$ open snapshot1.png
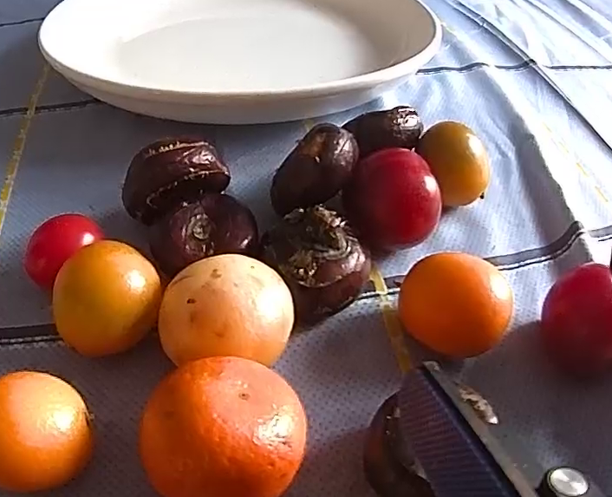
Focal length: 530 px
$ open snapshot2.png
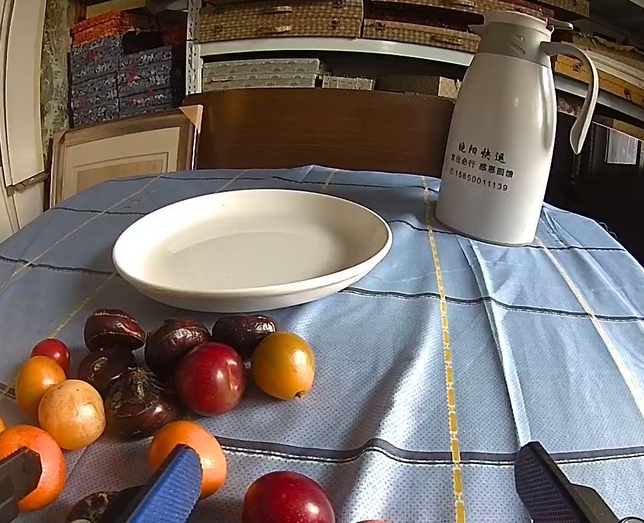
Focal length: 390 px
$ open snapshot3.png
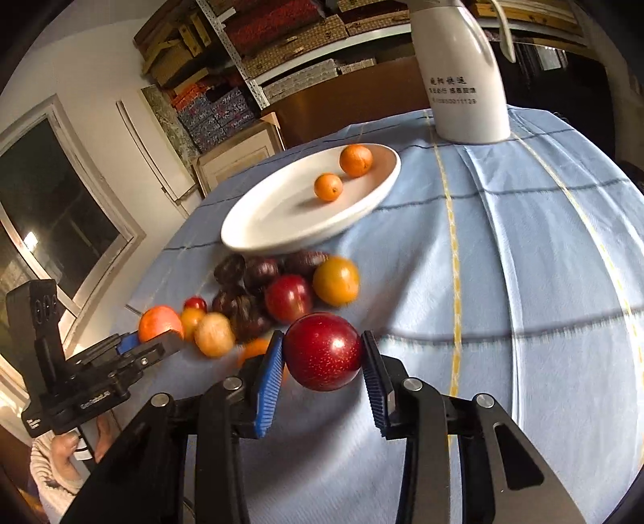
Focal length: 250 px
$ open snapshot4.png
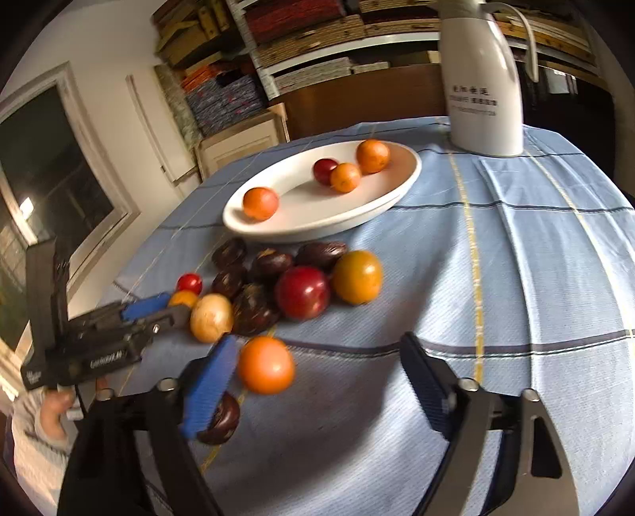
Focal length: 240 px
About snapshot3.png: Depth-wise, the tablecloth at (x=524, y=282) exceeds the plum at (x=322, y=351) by 1.5 inches.
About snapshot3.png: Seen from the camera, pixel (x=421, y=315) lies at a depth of 6.3 inches.
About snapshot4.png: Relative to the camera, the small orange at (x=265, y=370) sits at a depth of 5.2 inches.
